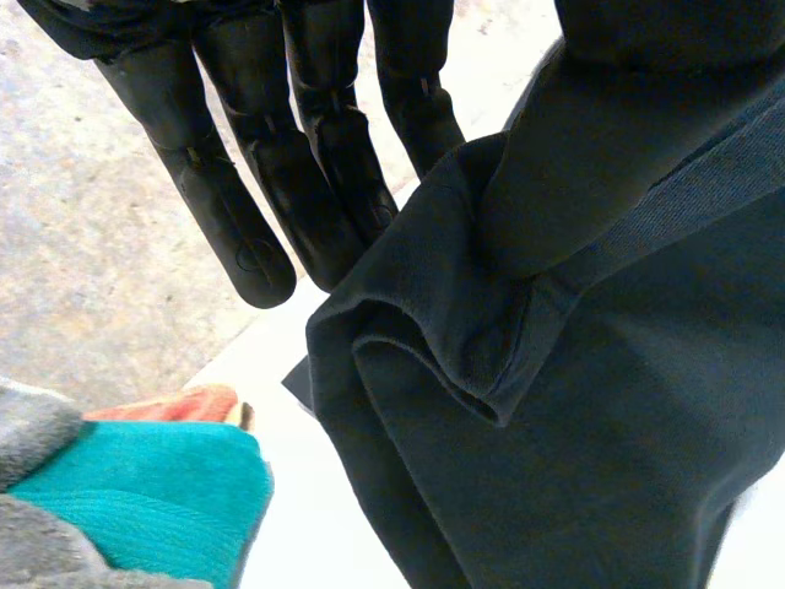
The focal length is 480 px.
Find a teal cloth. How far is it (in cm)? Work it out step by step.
Pixel: (169, 497)
Edge pixels: (39, 469), (261, 514)
Size in the image = sqrt((261 - 39)**2 + (514 - 469)**2) = 227 px
Real size ~ 13.0 cm
Depth = focal length * real size / size in the image = 480 * 13.0 / 227 = 27.5 cm
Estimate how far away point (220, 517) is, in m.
0.276
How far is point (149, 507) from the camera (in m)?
0.263
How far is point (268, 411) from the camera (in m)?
0.418
